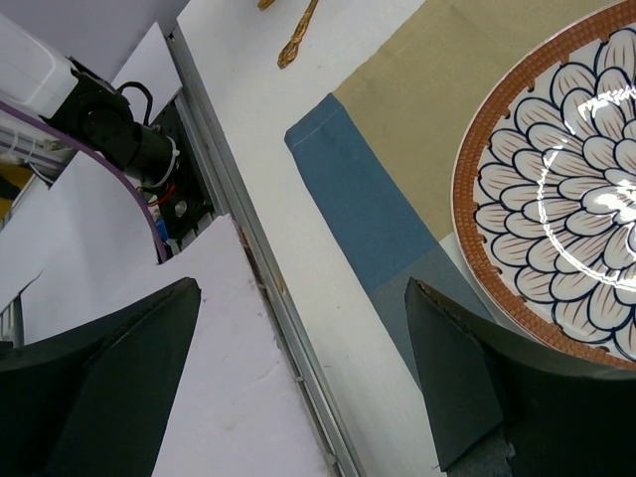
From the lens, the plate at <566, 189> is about 23.0 cm away.
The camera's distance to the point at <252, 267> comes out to 37.6 cm.
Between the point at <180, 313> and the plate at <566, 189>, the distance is 22.6 cm.
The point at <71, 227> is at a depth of 64.5 cm.
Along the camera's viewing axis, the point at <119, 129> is 39.5 cm out.
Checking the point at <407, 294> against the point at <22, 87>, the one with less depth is the point at <407, 294>.
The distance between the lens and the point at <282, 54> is 42.8 cm.
